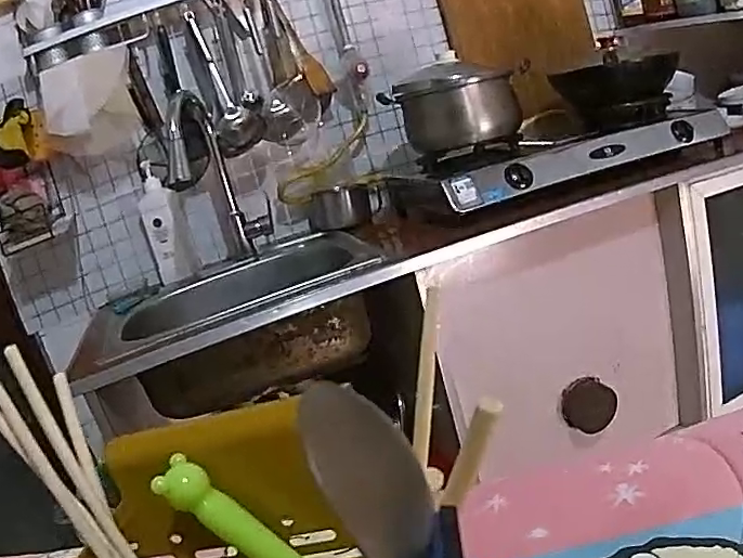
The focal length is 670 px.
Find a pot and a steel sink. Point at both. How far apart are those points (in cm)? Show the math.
Pot: at (465, 107), depth ≈ 123.9 cm
Steel sink: at (237, 302), depth ≈ 112.4 cm
Offset in the image plane ≈ 56.1 cm
Depth offset = 123.9 − 112.4 = 11.5 cm
Straight-line distance = √(offset in the image plane² + depth offset²) = √(56.1² + 11.5²) = 57.3 cm
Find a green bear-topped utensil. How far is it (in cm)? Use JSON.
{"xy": [237, 519], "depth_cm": 24.1}
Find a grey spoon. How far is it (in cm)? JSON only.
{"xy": [362, 481], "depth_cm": 11.4}
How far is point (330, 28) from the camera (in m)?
1.470
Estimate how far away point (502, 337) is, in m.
1.252
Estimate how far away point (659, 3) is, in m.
1.626
